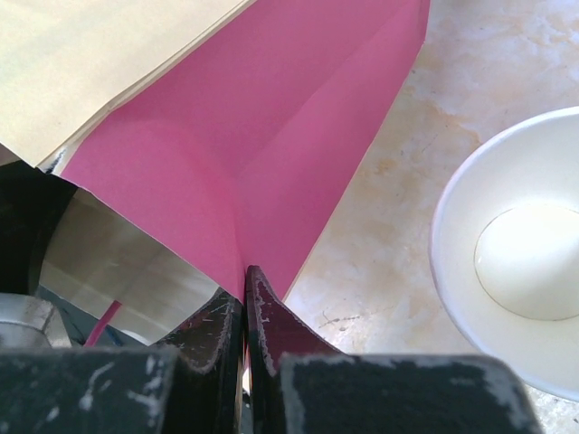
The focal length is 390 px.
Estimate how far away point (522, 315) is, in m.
0.20
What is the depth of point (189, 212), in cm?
11.8
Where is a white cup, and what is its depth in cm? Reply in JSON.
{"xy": [535, 237], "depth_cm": 20.6}
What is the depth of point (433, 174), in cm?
27.0
